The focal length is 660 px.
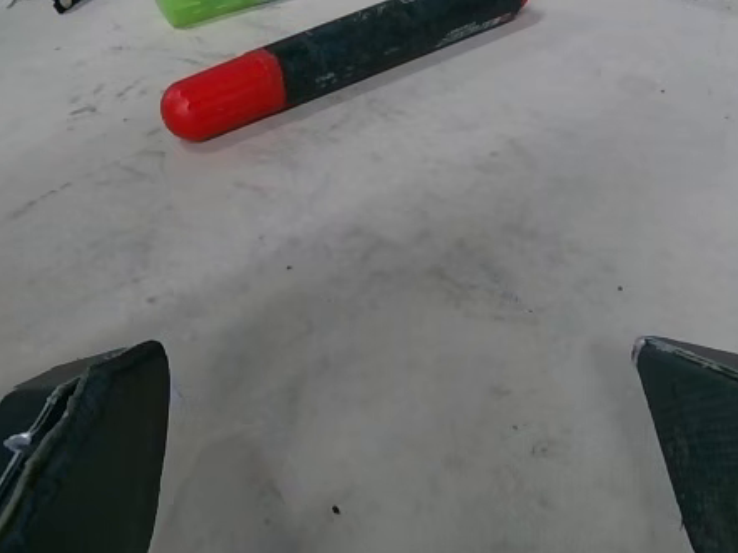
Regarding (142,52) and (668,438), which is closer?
(668,438)

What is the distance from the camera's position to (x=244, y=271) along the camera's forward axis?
0.438 feet

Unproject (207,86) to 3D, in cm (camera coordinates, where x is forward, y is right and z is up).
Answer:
(16.9, -4.2, 4.9)

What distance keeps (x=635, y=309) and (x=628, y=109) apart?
6.7 centimetres

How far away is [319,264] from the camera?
0.135 m

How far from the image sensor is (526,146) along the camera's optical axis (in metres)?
0.158

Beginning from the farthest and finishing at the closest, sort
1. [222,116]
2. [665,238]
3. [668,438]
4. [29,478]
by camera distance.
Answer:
[222,116]
[665,238]
[668,438]
[29,478]

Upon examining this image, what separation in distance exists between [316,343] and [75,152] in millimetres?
95

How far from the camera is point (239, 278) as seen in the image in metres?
0.132

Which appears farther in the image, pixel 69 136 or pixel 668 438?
pixel 69 136

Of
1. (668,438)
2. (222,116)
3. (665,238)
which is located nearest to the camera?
(668,438)

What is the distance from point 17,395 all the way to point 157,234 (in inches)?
3.01

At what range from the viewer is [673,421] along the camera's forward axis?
9.3cm

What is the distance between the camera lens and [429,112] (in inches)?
6.78

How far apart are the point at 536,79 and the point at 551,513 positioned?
12.2cm

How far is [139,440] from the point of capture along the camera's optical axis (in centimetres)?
8.4

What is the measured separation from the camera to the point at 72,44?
0.220m

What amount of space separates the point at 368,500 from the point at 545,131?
0.103 m

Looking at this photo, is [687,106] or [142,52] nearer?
[687,106]

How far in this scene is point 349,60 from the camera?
18.6cm

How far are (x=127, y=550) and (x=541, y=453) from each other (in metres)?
0.062

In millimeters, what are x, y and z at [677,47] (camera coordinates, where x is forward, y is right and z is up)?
(186, 85, 63)

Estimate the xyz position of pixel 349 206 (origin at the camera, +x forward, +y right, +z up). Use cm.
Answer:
(14.7, -0.4, 1.6)
